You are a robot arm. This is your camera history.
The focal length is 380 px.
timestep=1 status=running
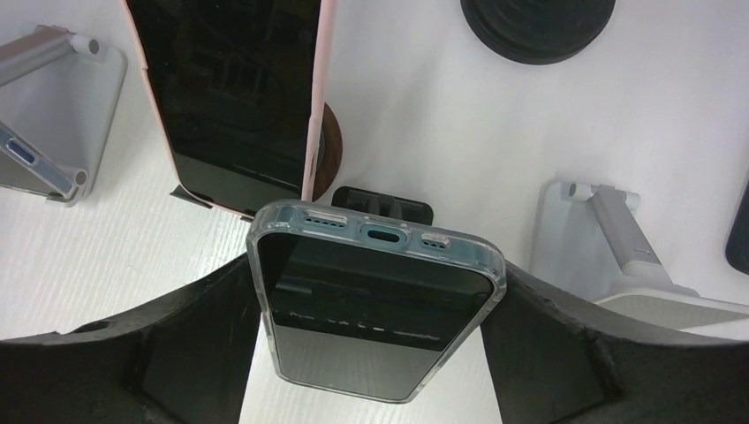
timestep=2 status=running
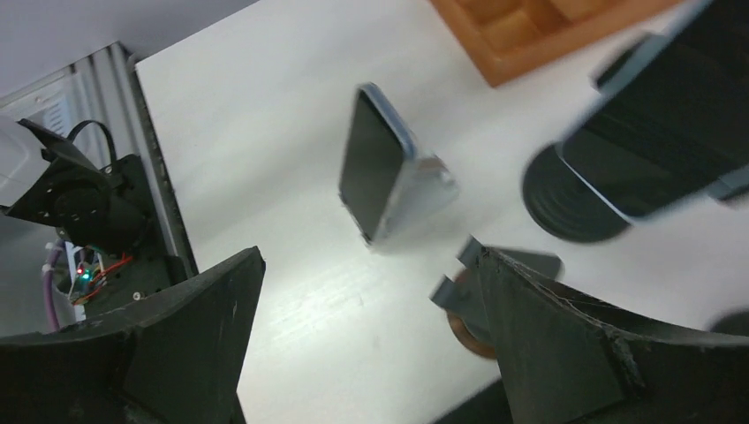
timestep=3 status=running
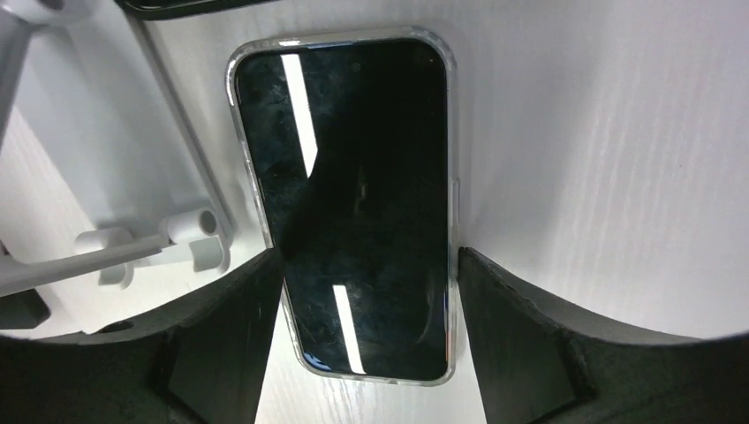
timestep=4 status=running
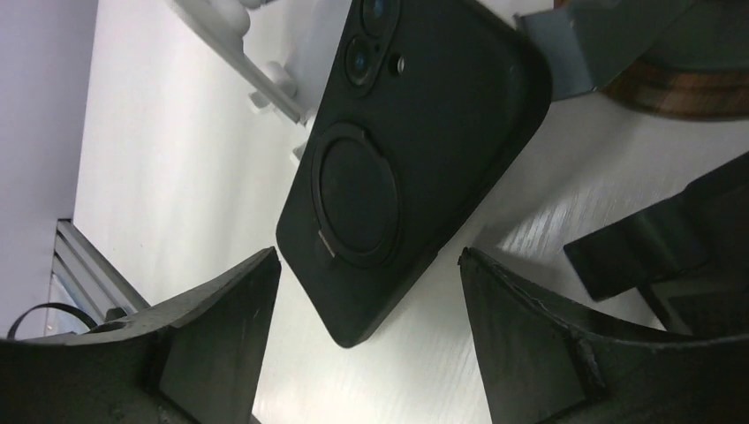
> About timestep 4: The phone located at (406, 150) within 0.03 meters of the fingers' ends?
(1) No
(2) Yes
(1) No
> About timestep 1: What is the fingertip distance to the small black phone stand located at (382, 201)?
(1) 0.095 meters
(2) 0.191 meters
(1) 0.095 meters
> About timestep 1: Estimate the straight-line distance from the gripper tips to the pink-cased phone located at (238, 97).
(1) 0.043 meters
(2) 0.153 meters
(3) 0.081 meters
(3) 0.081 meters
